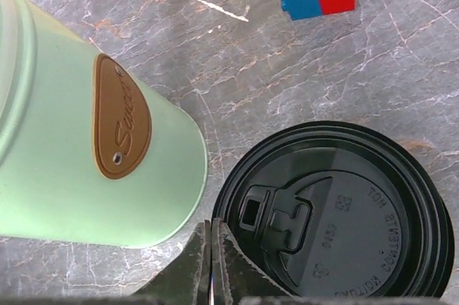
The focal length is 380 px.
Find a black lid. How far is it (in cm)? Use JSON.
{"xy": [330, 206], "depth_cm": 16.1}
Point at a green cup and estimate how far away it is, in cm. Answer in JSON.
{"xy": [65, 159], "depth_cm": 14.5}
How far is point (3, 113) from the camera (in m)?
0.119
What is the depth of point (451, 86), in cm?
19.4
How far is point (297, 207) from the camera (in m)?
0.165
